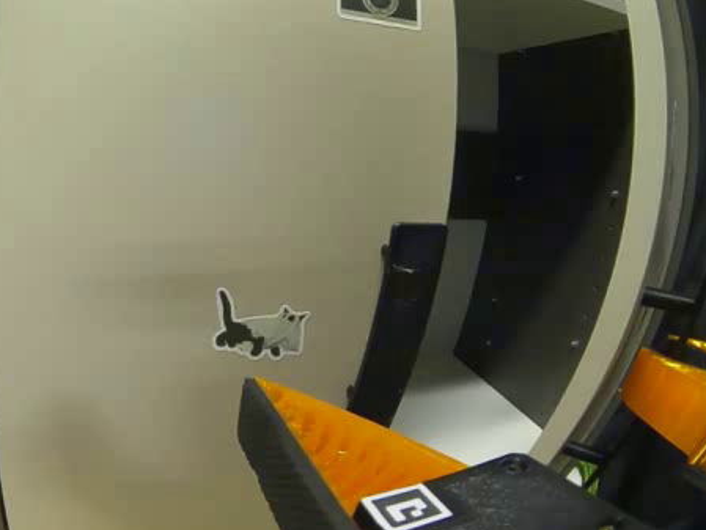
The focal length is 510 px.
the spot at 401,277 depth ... 25.0 cm.
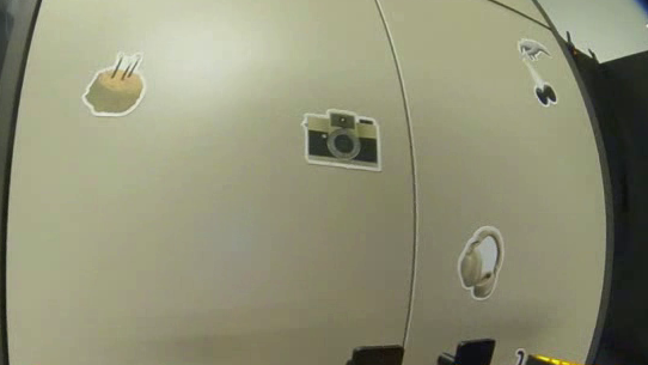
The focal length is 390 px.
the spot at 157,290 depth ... 18.6 cm.
